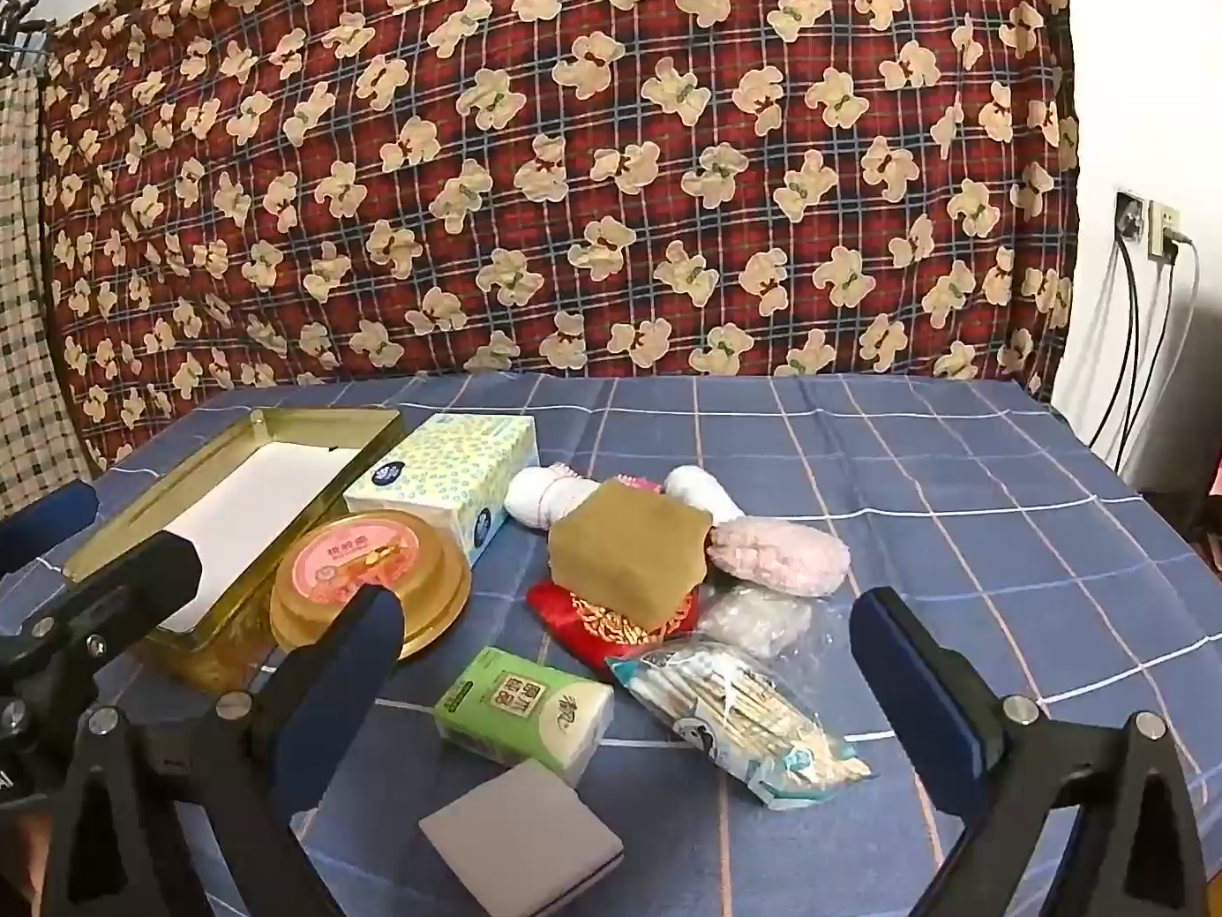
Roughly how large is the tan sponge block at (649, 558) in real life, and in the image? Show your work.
Actual size ≈ 7.1 cm
Edges: (564, 517), (699, 582)
Size in the image = sqrt((699 - 564)^2 + (582 - 517)^2) = 150 px
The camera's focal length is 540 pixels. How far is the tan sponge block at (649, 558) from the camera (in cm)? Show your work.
Distance = focal length * actual size / size in the image = 540 * 7.1 / 150 = 25.6 cm
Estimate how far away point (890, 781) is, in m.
0.182
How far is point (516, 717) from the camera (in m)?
0.203
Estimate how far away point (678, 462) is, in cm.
45.1
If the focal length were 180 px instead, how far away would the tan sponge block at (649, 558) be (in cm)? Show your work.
Distance = focal length * actual size / size in the image = 180 * 7.1 / 150 = 8.5 cm
